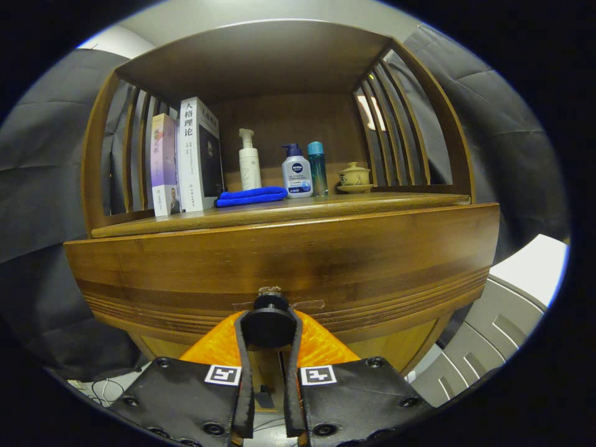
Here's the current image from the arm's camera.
- How far back from the lens is the saucer at pixel (355, 189)? Answer in a sentence.
- Relative to the camera, the saucer at pixel (355, 189) sits at a depth of 454 mm.
- How far back from the lens is the surface at (170, 364)? Answer in a sentence.
- Relative to the camera, the surface at (170, 364) sits at a depth of 53 mm.
- How far back from the lens is the surface at (411, 123)? Answer in a sentence.
- Relative to the camera, the surface at (411, 123) sits at a depth of 287 mm.
- How far back from the lens is the surface at (197, 210)? Answer in a sentence.
- Relative to the camera, the surface at (197, 210) sits at a depth of 328 mm.
- How far back from the lens is the surface at (128, 144)? Answer in a sentence.
- Relative to the camera, the surface at (128, 144) sits at a depth of 259 mm.
- How far back from the lens is the surface at (281, 275)? Answer in a sentence.
- Relative to the camera, the surface at (281, 275) sits at a depth of 168 mm.
- Tell me the distance from the viewpoint to the surface at (176, 172). Answer in a sentence.
- The z-distance from the camera to the surface at (176, 172) is 342 mm.
